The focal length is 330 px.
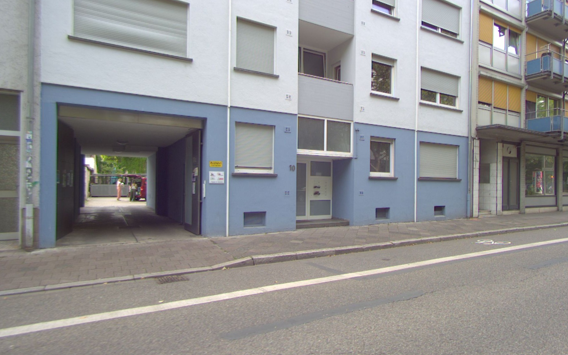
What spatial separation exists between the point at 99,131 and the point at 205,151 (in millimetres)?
4452

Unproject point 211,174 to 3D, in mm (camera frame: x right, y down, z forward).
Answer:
(-1897, -73, 8818)

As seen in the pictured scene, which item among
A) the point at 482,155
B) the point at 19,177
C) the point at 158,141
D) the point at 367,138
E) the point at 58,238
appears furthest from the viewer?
the point at 482,155

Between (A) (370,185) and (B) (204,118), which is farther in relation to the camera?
(A) (370,185)

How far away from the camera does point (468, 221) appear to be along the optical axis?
39.2ft

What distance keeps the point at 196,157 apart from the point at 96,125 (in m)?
3.15

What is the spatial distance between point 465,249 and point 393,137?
541 cm

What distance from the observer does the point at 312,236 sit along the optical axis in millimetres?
8699

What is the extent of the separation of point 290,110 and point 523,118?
13368mm

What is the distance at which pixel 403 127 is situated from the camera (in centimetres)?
1226

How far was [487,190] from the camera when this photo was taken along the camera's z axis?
1538cm

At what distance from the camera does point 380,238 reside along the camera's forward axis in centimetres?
884

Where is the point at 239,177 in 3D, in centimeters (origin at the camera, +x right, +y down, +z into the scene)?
(-121, 1, 919)

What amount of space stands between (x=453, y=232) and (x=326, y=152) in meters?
4.56

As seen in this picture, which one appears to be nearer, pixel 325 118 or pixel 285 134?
pixel 285 134

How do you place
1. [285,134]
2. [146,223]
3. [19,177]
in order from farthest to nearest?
1. [146,223]
2. [285,134]
3. [19,177]

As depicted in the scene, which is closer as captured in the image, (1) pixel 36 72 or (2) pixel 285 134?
(1) pixel 36 72

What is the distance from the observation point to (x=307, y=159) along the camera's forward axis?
38.1ft

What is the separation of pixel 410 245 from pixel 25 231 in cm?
854

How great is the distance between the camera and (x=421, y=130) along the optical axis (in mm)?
12750

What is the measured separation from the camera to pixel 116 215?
43.3ft

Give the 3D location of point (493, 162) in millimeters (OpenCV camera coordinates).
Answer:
(9679, -667, 15181)

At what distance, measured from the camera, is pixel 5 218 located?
7.83m
